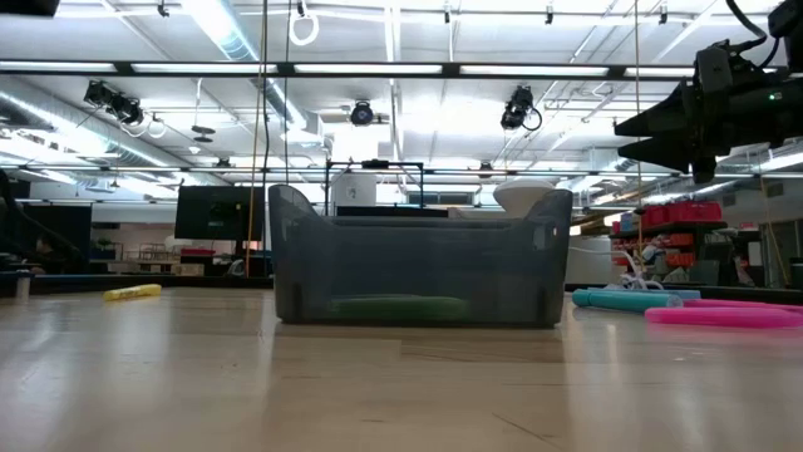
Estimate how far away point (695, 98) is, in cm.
39.8
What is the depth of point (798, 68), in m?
0.408
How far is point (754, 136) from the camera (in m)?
0.405
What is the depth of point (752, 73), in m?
0.413
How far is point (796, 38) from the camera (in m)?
0.392
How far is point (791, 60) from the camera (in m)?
0.402
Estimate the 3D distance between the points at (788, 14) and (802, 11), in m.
0.013
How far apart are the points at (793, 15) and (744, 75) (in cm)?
6.5
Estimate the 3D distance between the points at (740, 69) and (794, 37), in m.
0.048
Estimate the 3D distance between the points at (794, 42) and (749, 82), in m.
0.050
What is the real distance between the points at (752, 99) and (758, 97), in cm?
0.5
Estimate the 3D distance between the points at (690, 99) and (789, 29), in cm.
11.7
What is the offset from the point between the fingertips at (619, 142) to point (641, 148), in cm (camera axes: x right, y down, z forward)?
3.1, 0.6, 0.7
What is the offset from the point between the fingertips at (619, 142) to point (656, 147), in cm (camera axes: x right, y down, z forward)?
4.5, 0.6, 0.1
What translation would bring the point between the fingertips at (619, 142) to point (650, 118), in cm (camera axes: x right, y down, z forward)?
0.8, -1.6, -4.7
